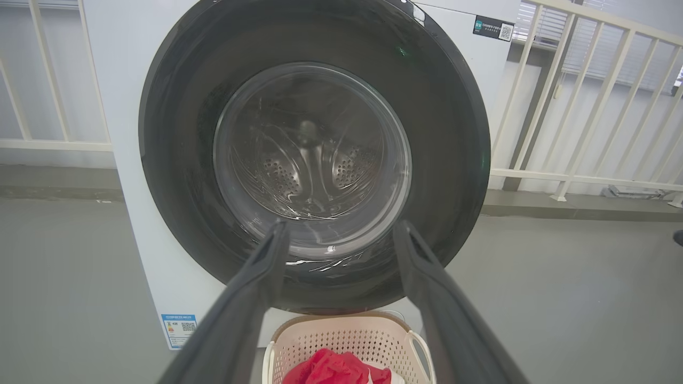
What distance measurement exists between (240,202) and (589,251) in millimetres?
1406

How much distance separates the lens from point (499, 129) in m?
1.353

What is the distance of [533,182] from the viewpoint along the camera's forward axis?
1.566m

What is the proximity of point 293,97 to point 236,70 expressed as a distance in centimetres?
8.3

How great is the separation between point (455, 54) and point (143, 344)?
796 mm

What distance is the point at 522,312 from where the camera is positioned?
0.742 metres

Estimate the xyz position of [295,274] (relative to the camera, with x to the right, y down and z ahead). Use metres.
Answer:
(-0.078, 0.149, 0.436)

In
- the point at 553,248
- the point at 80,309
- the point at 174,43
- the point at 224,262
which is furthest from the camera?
the point at 553,248

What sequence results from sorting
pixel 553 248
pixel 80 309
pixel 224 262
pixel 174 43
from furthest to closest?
pixel 553 248 → pixel 80 309 → pixel 224 262 → pixel 174 43

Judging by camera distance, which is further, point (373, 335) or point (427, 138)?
point (373, 335)

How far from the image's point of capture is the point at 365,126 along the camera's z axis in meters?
0.396

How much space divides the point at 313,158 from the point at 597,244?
4.635ft

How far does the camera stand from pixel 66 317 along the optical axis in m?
0.583

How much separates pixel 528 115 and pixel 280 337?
159.3 centimetres

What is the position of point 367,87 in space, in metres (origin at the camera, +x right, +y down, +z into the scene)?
(0.034, -0.133, 0.347)

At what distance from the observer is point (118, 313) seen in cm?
61.5

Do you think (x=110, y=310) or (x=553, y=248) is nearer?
(x=110, y=310)

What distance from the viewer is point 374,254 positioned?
0.436 m

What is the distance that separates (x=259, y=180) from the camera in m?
0.437

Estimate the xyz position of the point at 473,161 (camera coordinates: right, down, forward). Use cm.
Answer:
(16.3, -3.0, 32.0)

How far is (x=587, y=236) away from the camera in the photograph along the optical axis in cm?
118.6

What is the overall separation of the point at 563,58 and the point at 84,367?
2.020 meters

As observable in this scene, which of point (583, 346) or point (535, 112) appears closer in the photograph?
point (583, 346)
